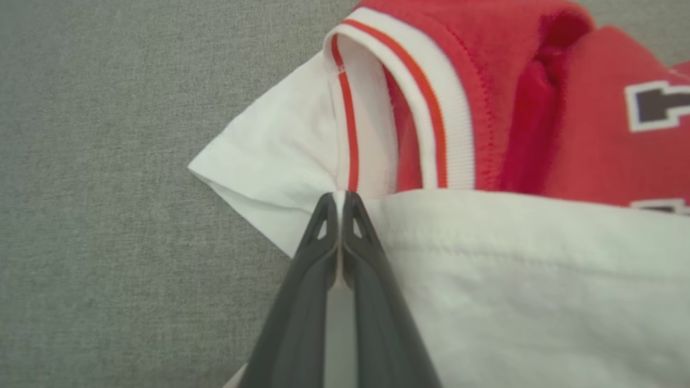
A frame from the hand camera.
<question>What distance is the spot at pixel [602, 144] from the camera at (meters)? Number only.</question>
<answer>0.078</answer>
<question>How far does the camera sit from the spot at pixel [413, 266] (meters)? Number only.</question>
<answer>0.083</answer>
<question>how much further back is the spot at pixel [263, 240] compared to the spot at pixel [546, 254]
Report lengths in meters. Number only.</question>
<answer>0.041</answer>
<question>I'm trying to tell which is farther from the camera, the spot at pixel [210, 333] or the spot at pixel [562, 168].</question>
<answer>spot at pixel [210, 333]</answer>
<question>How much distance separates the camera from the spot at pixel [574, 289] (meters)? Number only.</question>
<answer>0.073</answer>
